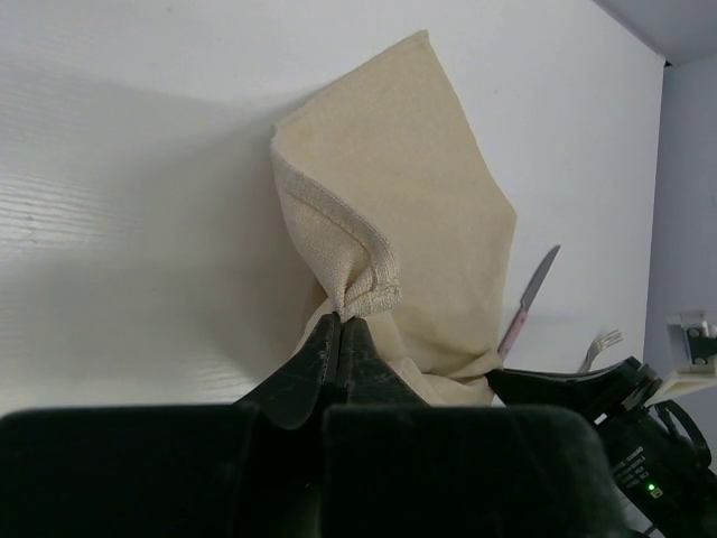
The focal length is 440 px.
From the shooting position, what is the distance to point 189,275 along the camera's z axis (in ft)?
1.08

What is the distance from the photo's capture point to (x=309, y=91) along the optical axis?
1.245 ft

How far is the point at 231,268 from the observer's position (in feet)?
1.14

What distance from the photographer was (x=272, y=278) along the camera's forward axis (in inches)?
14.44

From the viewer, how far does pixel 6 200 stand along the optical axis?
0.27 metres

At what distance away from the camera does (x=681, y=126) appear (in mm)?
789

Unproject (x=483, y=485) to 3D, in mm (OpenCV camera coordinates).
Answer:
(8, 15, 30)

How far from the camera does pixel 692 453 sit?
30.3 cm

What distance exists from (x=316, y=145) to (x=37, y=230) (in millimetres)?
217

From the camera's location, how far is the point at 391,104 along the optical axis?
0.43 meters

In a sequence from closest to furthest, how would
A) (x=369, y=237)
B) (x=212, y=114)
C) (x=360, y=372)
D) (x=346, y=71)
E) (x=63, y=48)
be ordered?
1. (x=360, y=372)
2. (x=369, y=237)
3. (x=63, y=48)
4. (x=212, y=114)
5. (x=346, y=71)

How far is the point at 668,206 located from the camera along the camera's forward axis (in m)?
0.79

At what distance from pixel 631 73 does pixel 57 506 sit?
896 millimetres

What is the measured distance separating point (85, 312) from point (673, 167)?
933mm

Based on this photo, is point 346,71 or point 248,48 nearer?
point 248,48

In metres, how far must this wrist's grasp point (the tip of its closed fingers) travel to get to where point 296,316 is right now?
0.24

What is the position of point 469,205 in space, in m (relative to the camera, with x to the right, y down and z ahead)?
(0.124, -0.080, 0.502)

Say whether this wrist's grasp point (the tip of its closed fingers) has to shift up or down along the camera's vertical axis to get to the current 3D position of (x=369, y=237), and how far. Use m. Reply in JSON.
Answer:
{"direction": "up", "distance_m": 0.030}

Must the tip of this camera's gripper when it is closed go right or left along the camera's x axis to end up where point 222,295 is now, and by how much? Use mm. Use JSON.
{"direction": "left", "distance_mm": 103}

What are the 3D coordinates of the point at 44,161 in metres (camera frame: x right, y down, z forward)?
(-0.201, -0.072, 0.275)

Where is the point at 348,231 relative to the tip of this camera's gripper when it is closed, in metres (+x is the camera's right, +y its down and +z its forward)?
(0.001, -0.032, 0.013)

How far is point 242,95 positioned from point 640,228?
709 millimetres

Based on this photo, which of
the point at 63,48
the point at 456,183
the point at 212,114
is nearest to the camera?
the point at 63,48

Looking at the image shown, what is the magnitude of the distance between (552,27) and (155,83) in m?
0.52

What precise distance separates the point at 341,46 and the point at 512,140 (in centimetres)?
25.5

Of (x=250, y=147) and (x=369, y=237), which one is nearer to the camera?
(x=369, y=237)

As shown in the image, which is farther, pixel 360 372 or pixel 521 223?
pixel 521 223
